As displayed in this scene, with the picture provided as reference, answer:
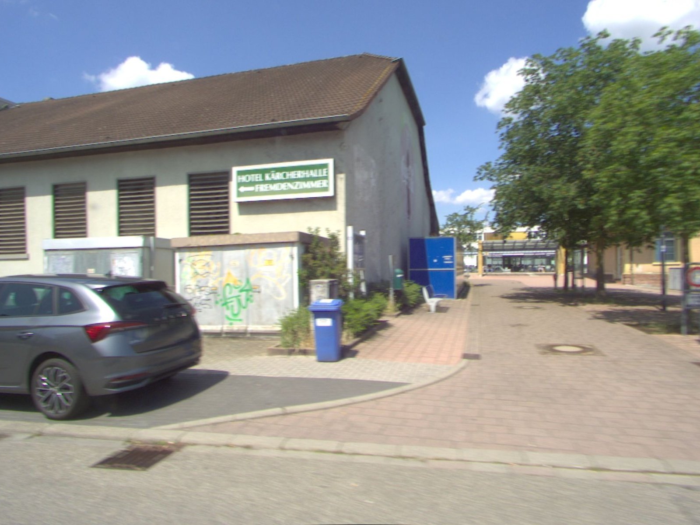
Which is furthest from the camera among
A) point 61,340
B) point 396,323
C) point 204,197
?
point 204,197

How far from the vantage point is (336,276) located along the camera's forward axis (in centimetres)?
916

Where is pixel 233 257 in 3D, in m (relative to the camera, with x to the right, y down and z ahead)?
(-2.48, -0.09, 9.26)

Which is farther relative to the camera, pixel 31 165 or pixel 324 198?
pixel 31 165

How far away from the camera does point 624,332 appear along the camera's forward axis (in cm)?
923

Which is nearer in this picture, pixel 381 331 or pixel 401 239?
pixel 381 331

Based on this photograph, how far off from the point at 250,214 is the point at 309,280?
376 centimetres

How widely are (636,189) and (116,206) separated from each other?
14.0 meters

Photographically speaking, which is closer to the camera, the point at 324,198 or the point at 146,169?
the point at 324,198

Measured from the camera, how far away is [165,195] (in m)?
12.4

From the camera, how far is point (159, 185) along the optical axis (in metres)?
12.5

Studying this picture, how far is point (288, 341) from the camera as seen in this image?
23.8ft

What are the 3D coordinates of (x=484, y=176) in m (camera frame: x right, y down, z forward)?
(5.58, -3.45, 17.82)

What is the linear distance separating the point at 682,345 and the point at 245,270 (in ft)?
28.1

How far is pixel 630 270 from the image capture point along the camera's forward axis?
30.9 meters

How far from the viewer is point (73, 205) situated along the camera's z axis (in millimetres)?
13524

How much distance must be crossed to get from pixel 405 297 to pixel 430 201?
1864 centimetres

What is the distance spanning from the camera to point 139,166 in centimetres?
1265

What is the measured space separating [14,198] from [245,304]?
1025 cm

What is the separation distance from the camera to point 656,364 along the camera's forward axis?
6.51 meters

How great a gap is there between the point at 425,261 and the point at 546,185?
17.8 ft

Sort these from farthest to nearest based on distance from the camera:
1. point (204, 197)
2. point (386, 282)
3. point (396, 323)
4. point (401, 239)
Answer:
point (401, 239) > point (386, 282) > point (204, 197) > point (396, 323)

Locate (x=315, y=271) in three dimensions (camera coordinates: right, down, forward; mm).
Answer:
(-721, 186, 8928)
